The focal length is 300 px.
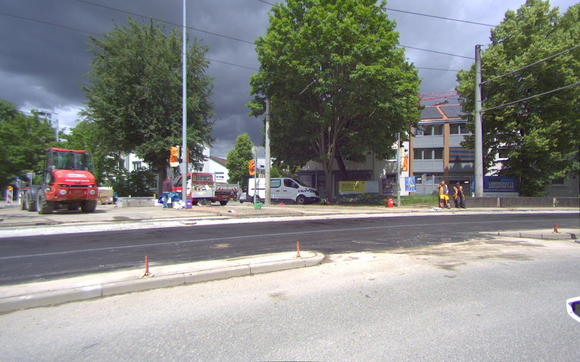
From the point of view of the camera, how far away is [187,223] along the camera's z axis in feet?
32.7

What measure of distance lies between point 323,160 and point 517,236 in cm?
1283

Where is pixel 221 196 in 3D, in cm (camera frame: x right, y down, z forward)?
(-494, 89, 2068)

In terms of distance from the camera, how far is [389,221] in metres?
10.7

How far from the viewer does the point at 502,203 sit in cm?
1842

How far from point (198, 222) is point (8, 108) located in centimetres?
6002

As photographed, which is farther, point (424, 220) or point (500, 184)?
point (500, 184)

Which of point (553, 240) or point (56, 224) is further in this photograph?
point (56, 224)

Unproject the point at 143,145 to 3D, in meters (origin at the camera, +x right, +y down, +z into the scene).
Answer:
(-15.36, -3.69, 30.63)

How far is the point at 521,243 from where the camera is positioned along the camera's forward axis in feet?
24.0

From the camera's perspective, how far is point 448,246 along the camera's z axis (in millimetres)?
6969

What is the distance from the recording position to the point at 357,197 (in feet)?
84.1

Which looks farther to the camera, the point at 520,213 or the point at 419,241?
the point at 520,213

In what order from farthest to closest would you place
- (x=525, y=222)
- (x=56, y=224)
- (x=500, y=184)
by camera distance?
(x=500, y=184) > (x=525, y=222) > (x=56, y=224)

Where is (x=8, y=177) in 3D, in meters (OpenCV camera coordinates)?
(-39.50, -0.77, 41.42)

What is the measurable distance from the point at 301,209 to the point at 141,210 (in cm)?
743

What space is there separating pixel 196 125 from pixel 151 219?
28.3 metres

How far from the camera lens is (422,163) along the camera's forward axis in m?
33.1

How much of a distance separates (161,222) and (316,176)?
91.9ft

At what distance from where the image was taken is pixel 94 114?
97.4 ft

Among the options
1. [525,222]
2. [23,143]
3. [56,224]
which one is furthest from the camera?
[23,143]

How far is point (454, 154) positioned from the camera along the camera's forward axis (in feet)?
105

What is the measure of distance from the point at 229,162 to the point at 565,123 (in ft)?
142
